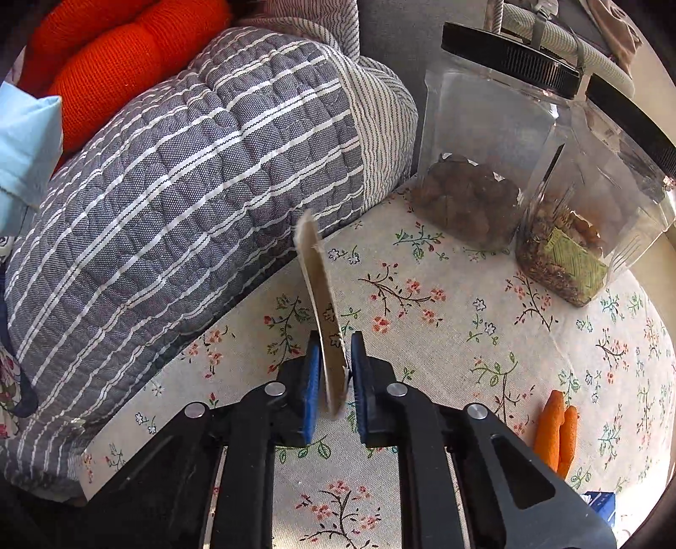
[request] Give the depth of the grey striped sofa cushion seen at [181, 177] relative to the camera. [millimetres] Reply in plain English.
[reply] The depth of the grey striped sofa cushion seen at [181, 177] is 103 millimetres.
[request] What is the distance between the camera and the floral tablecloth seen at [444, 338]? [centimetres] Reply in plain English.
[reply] The floral tablecloth seen at [444, 338] has a depth from the camera of 15.4 centimetres.
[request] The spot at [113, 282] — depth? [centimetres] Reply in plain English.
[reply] The spot at [113, 282] sits 10.1 centimetres from the camera.
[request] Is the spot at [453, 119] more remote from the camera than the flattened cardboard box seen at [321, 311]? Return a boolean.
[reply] True
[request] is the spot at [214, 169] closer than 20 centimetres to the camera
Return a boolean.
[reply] True
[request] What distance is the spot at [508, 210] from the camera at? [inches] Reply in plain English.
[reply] From the viewpoint of this photo, the spot at [508, 210] is 5.9 inches away.
